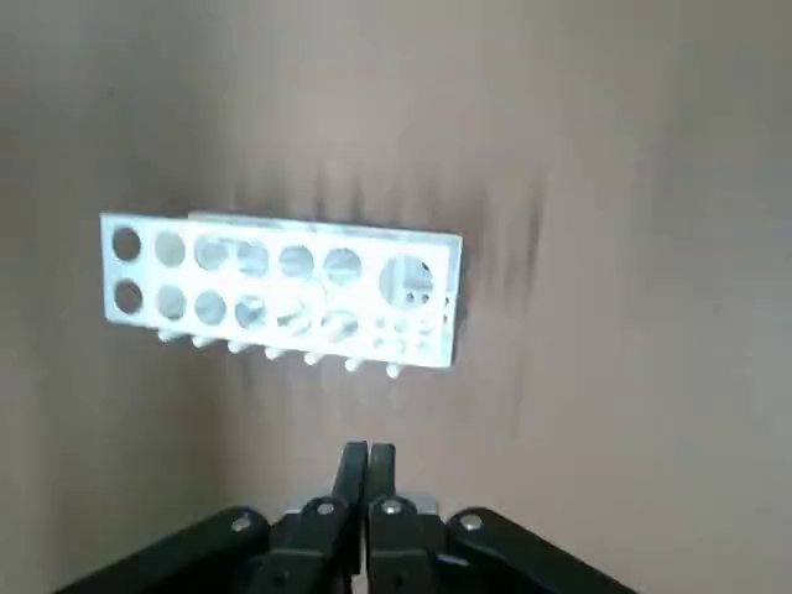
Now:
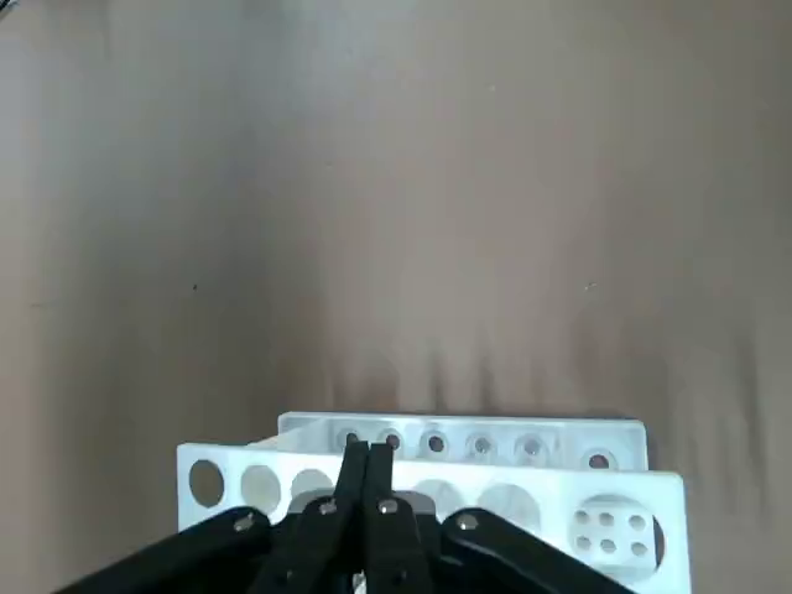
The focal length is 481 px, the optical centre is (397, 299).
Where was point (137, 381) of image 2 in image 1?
[55, 176]
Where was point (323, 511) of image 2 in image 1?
on the gripper
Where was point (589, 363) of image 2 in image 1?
[432, 189]
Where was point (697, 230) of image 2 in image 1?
[523, 93]
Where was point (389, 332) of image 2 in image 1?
[284, 151]
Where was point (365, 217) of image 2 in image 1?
[270, 45]
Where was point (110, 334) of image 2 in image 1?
[22, 129]
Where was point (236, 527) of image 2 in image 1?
on the gripper
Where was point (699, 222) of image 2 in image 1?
[526, 87]
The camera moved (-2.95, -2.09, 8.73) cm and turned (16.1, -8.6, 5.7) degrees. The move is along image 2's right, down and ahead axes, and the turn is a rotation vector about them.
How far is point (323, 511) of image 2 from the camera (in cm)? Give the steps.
In image 1: it moves with the camera, so can't triangulate
Estimated depth ≈ 10.7 cm
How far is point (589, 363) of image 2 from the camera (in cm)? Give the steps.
In image 1: (432, 189)
Lens distortion: small
Without the rotation = (432, 189) rotated by (-16.1, 8.6, -5.7) degrees = (500, 319)
Disparity in x = 500 − 589 = -89 px
Pixels from centre = 500 − 397 = 103 px
Depth = (focal length × move right − pixels from centre × move ahead) / disparity = (481 × (-2.95) − 103 × 8.73) / (-89) = (-1418.95 − 899.19) / (-89) = -2318.14 / (-89) = 26.0 cm
